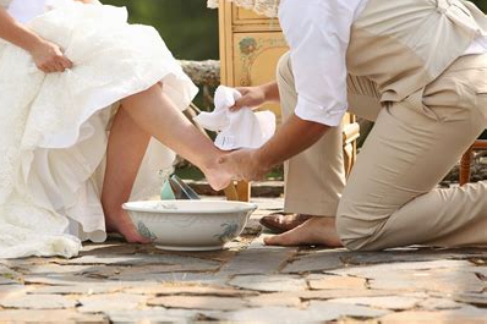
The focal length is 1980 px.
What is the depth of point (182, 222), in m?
5.803
